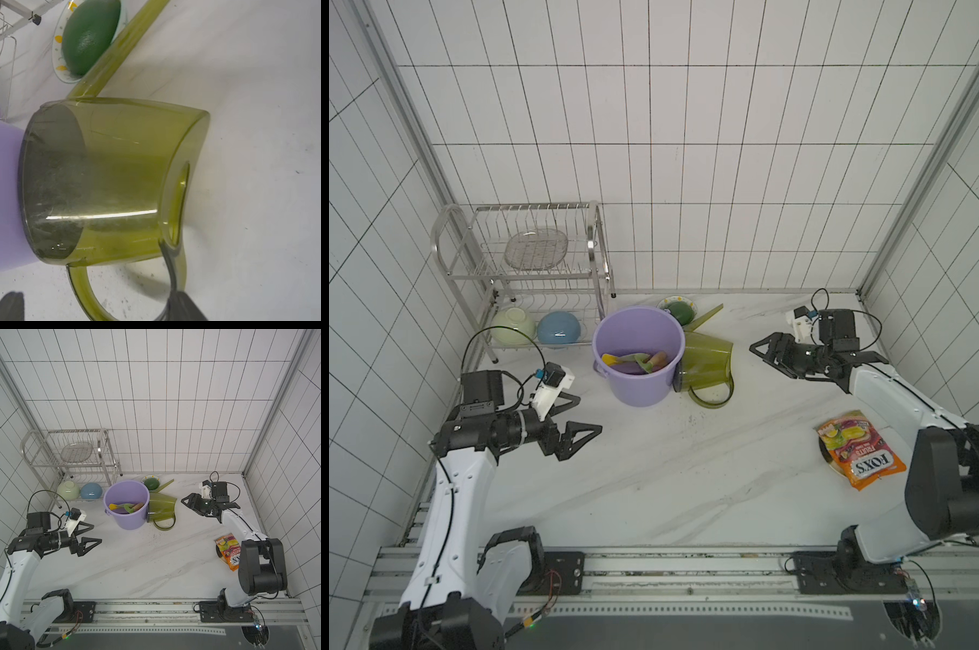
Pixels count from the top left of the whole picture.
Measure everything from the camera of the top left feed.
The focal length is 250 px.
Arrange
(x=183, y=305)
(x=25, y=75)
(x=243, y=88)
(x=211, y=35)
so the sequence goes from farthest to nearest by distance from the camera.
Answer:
(x=25, y=75) → (x=211, y=35) → (x=243, y=88) → (x=183, y=305)

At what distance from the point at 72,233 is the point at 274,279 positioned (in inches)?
6.36

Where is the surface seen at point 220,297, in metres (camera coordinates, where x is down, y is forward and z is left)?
(0.109, 0.236, -0.048)

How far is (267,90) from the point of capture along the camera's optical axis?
24.6 cm

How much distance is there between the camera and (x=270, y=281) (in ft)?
0.733

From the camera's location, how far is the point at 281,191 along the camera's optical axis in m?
0.230

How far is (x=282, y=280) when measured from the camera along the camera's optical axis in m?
0.220

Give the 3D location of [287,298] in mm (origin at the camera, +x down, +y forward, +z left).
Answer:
(95, 217, -89)

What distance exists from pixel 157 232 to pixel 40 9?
48.1 cm

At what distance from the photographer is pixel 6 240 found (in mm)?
214

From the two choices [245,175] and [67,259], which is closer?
[67,259]

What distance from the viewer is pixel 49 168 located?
213 mm

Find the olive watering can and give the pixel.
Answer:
[115, 177]

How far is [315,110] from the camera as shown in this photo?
0.229 metres

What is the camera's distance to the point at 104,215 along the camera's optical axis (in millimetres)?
197

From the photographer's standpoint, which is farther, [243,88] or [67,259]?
[243,88]

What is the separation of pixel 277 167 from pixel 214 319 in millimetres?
130

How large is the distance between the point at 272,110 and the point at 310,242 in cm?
9.8
